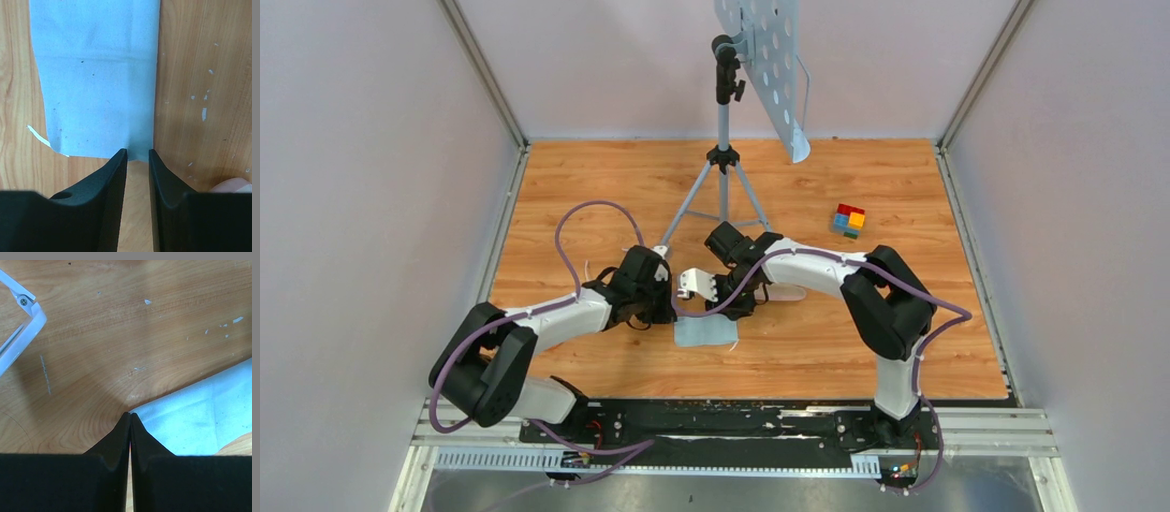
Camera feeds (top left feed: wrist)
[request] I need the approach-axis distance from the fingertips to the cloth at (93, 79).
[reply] approximately 2.6cm
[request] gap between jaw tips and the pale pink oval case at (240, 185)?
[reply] approximately 7.0cm
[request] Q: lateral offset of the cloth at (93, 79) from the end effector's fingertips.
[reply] 2.5cm left
